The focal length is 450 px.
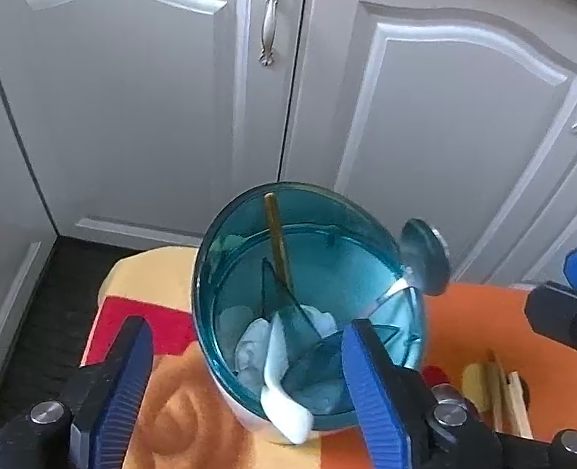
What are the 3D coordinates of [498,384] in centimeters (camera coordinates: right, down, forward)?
(17.4, 12.2, 32.4)

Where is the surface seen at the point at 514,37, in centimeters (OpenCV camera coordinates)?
(27.7, -23.1, 45.0)

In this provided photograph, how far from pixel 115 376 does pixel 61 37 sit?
1.857 ft

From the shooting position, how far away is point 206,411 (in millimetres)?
296

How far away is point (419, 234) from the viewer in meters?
0.21

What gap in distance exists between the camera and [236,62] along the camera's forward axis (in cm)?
52.4

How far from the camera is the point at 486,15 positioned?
43.6cm

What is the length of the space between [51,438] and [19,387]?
0.84 meters

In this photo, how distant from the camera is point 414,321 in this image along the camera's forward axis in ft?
0.75

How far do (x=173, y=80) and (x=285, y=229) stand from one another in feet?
1.27

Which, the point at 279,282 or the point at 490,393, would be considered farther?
the point at 490,393

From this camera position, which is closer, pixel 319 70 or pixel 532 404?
pixel 532 404

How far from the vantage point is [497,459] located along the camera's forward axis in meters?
0.07

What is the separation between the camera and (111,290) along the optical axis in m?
0.34

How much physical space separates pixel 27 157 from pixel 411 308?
72.2 centimetres

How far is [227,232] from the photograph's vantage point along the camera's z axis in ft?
0.73

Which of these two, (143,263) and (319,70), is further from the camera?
(319,70)

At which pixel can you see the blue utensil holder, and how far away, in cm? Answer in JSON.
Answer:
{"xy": [310, 308], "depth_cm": 27.0}
